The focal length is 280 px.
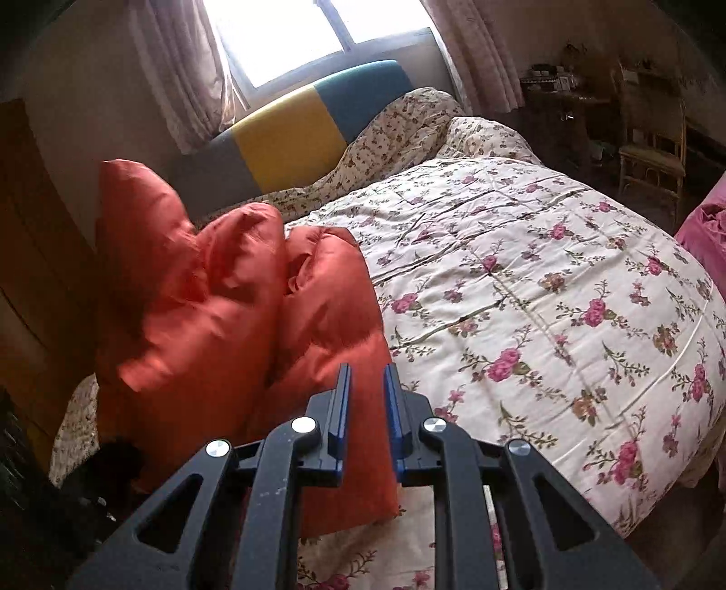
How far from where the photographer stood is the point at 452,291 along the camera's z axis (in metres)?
0.28

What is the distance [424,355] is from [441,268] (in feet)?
0.38

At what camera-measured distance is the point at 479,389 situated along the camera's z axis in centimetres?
19.3

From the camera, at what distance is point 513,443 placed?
0.209 ft

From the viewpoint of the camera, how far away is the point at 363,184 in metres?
1.04

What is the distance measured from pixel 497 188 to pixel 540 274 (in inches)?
8.78

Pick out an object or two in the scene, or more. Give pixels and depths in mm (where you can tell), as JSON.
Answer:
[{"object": "floral quilt", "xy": [544, 295], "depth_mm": 222}, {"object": "wooden cabinet", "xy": [27, 253]}, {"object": "wooden chair", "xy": [654, 154]}, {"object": "bright window", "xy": [290, 32]}, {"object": "jacket", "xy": [236, 317]}]

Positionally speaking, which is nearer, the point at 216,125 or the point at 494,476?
the point at 494,476

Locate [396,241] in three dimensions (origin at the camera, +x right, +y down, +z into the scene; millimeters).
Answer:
(52, -87, 391)

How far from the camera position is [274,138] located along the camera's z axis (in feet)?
3.15

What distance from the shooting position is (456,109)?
87.2cm

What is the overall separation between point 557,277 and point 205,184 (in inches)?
49.84

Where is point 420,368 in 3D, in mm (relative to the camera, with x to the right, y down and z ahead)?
(52, 56, 230)

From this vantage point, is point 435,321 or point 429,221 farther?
point 429,221

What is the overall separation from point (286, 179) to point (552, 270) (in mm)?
1040

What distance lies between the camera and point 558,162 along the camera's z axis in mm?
1002

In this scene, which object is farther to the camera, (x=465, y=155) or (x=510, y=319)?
(x=465, y=155)

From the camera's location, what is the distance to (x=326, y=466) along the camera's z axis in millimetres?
64
